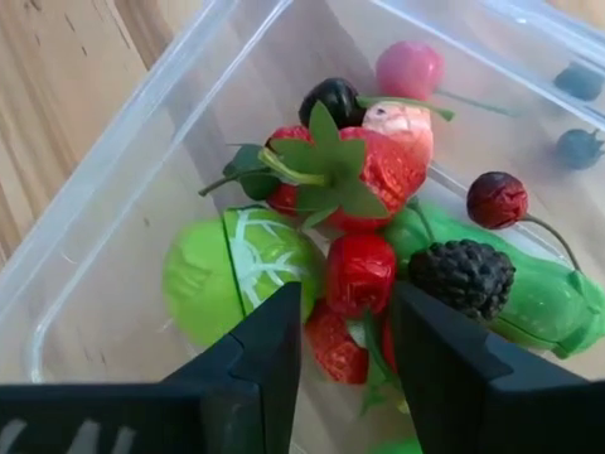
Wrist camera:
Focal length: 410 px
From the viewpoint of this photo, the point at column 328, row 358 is 12.7 centimetres away.
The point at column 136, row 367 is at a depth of 16.7 centimetres.
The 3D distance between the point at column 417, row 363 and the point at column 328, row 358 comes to 4.8 centimetres.
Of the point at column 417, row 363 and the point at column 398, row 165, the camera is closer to the point at column 417, row 363.
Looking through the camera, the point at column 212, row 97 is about 17.8 centimetres away.
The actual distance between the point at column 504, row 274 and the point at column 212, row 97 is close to 13.5 centimetres.
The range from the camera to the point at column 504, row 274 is 11.3 centimetres.
